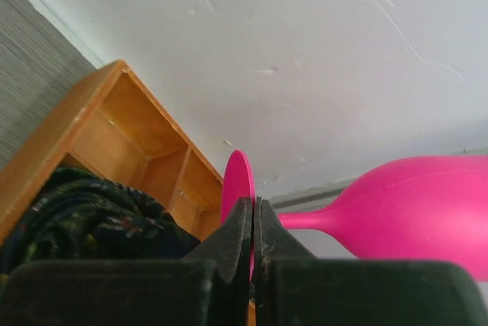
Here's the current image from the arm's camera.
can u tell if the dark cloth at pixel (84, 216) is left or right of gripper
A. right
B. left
B
